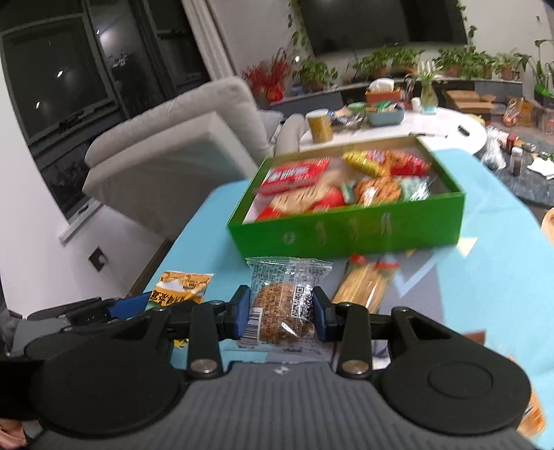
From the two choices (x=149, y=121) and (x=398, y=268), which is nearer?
(x=398, y=268)

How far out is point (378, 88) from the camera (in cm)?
106.2

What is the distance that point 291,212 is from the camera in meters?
0.31

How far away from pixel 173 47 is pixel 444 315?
2419mm

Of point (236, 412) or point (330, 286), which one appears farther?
point (330, 286)

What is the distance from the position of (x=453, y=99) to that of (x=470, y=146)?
1489mm

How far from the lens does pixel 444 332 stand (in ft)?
0.21

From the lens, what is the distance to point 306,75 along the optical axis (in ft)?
6.67

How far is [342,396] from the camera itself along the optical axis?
4.5cm

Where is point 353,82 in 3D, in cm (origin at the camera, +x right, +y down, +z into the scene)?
(68.5, -138.6, 207.2)

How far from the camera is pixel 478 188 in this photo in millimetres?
316

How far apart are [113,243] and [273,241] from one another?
42.66 inches

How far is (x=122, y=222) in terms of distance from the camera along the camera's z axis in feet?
3.63

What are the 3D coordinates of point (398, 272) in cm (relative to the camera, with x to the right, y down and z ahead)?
(12.7, 4.6, 25.6)

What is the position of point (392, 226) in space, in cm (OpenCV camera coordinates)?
(11.9, -0.3, 25.8)

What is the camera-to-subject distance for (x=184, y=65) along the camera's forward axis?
1799 mm

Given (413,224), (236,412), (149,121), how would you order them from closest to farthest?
(236,412) → (413,224) → (149,121)

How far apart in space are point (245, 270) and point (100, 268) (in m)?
0.99

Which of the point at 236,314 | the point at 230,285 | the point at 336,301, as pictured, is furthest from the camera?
the point at 230,285

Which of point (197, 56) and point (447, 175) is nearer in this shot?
point (447, 175)

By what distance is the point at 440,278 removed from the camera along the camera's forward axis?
229mm

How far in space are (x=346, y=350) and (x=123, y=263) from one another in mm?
1299
